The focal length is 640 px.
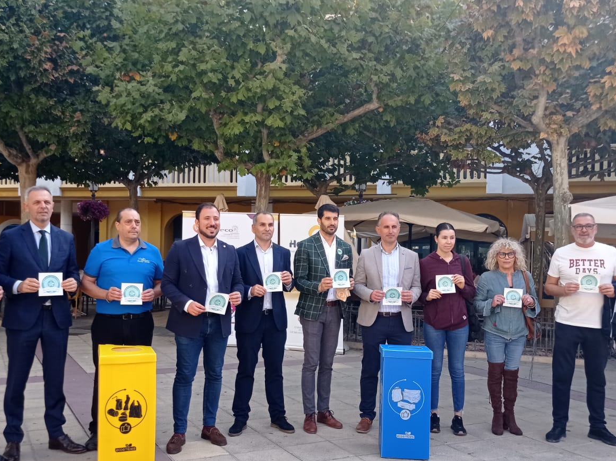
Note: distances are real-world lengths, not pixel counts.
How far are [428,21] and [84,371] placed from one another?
798 cm

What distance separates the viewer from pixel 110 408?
4400 millimetres

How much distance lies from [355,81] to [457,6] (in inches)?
85.6

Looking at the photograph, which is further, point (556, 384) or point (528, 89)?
point (528, 89)

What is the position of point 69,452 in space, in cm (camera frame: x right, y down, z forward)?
(-188, 175, 494)

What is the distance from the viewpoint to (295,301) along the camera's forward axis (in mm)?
10476

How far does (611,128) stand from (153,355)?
921cm

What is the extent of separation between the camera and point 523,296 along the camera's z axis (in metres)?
5.59

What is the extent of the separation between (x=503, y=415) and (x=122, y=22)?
34.9 ft

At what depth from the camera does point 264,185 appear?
1166 centimetres

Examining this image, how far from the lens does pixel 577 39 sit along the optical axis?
9356 mm

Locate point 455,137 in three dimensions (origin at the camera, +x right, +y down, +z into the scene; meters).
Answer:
(2.56, -1.61, 11.11)

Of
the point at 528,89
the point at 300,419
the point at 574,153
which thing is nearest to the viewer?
the point at 300,419

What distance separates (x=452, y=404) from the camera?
22.5ft

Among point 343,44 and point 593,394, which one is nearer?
point 593,394

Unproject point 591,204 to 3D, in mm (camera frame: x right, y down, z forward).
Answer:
(4698, -424, 10587)

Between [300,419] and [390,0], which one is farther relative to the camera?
[390,0]

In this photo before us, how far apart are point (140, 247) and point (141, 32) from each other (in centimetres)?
688

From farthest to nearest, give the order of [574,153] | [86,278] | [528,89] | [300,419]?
1. [574,153]
2. [528,89]
3. [300,419]
4. [86,278]

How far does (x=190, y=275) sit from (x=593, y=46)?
7483 mm

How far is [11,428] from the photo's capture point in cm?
475

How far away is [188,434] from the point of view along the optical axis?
552cm

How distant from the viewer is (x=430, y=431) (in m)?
5.50
